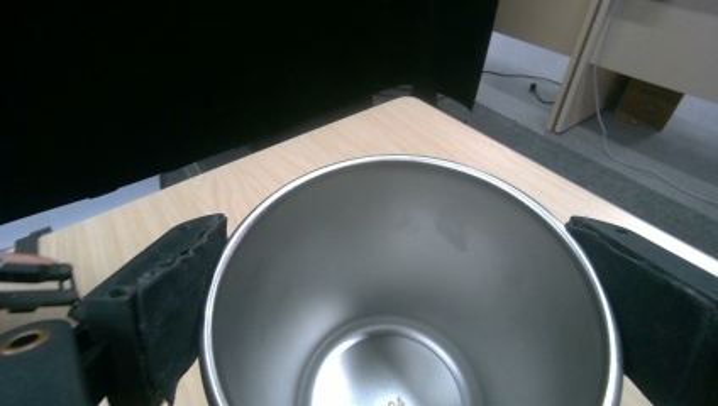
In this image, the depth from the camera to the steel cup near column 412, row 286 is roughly 10.1 cm.
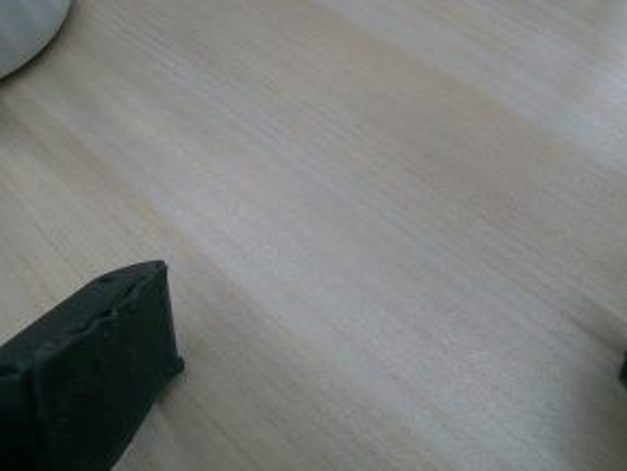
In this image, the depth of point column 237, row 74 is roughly 13.7 cm.
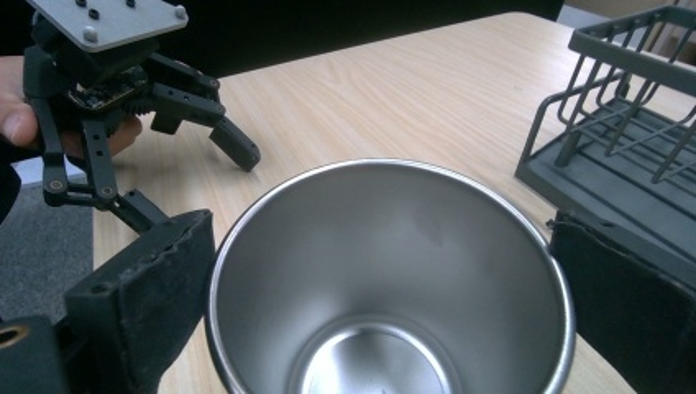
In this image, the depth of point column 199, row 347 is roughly 17.8 cm.
